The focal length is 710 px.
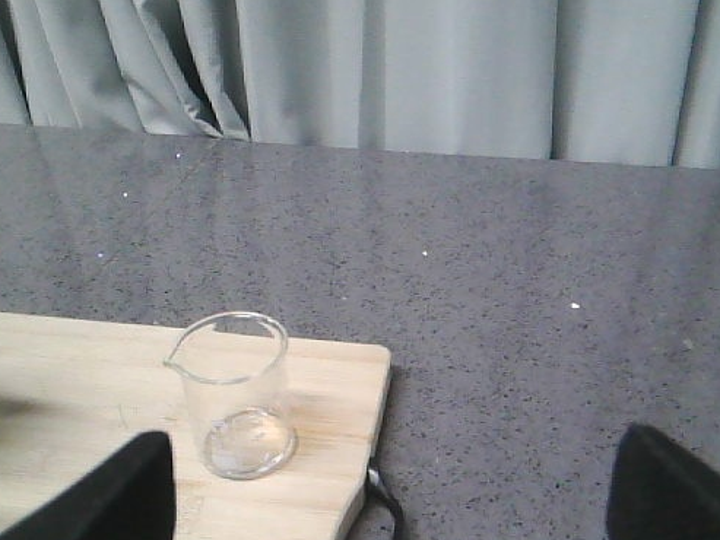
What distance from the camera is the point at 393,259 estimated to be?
52.1 centimetres

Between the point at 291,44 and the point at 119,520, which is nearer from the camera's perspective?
the point at 119,520

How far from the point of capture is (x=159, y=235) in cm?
55.7

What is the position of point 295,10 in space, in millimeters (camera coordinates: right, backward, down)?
(-57, -654, -232)

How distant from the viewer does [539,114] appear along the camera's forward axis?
654 mm

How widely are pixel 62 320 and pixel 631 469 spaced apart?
1.294ft

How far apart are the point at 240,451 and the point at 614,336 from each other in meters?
0.24

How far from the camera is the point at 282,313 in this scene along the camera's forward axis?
1.531 ft

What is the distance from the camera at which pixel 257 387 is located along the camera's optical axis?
31.3cm

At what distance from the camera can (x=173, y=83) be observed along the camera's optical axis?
69.2 centimetres

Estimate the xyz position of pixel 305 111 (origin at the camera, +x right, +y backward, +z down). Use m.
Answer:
(-0.052, -0.705, -0.154)

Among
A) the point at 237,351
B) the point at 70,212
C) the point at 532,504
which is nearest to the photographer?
the point at 532,504

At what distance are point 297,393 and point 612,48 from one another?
431 millimetres

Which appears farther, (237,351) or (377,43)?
(377,43)

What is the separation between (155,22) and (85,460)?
0.44m

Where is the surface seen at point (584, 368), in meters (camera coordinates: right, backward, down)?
(0.131, -0.409, 0.057)

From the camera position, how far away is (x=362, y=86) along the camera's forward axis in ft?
2.25

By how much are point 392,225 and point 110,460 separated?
1.539 feet

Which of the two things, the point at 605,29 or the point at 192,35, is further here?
the point at 192,35

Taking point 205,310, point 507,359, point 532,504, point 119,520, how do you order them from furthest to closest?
point 205,310 > point 507,359 > point 532,504 > point 119,520

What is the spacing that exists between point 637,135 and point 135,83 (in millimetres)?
479

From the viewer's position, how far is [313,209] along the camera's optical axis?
23.27 inches

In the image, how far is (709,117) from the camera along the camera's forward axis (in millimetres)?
623
